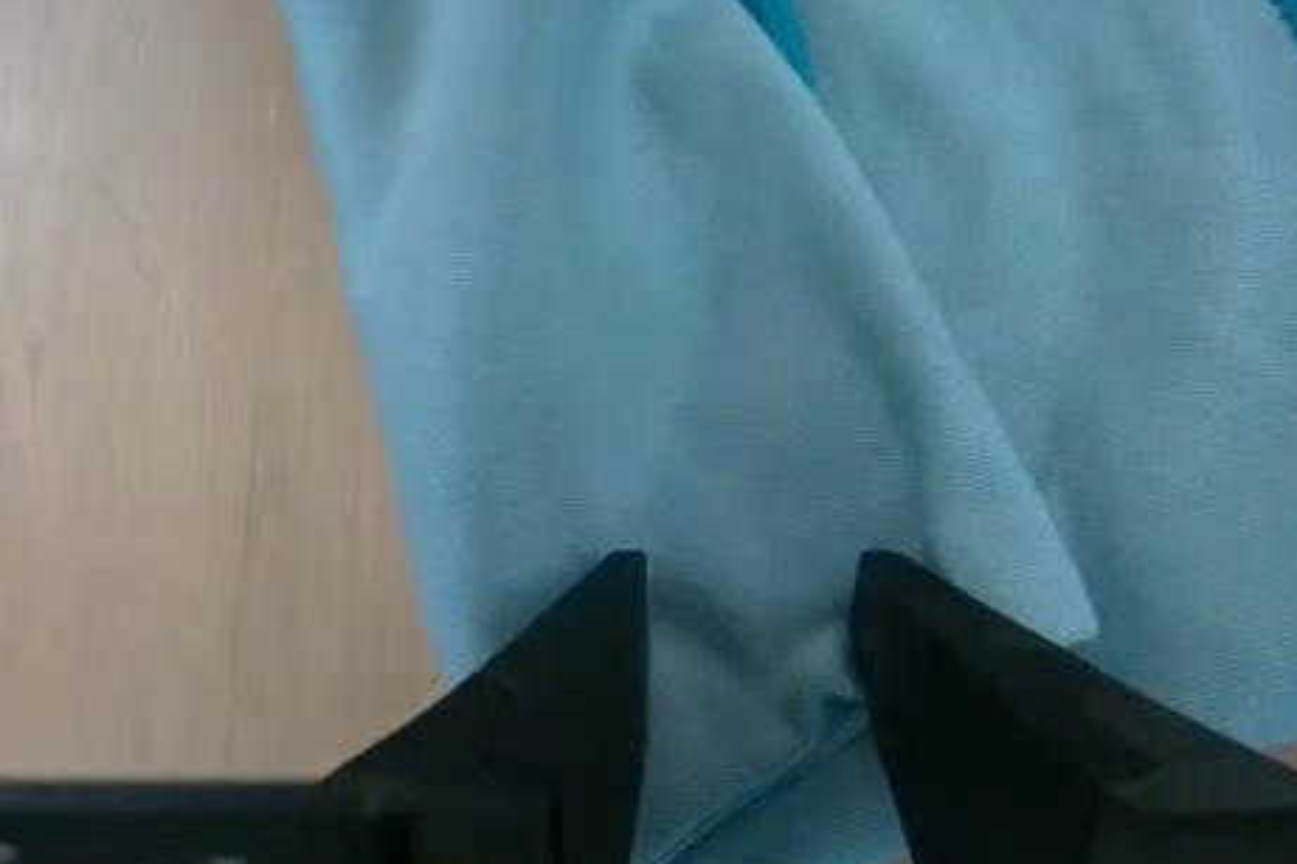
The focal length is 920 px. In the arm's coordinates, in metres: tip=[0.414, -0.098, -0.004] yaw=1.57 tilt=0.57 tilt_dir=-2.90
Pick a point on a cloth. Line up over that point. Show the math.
Cloth: pixel (685, 375)
Where the gripper would land: (747, 616)
Error right in the picture ≈ -0.008 m
Error up in the picture ≈ 0.030 m
Picture right, in the arm's axes = (cos(yaw), sin(yaw)) = (cos(1.57), sin(1.57)) = (0.001, 1.000)
Picture up, in the arm's axes = (-sin(yaw), cos(yaw)) = (-1.000, 0.001)
Move = error right · picture right + error up · picture up = -0.008 · (0.001, 1.000) + 0.030 · (-1.000, 0.001) = (-0.030, -0.008) m
New position = tip + move = (0.414, -0.098) + (-0.030, -0.008) = (0.384, -0.106) m
Length of the move = √((-0.030)² + (-0.008)²) = 0.031 m
Lined up to begin with (within 0.02 m)? 0.031 ≥ 0.02, so no
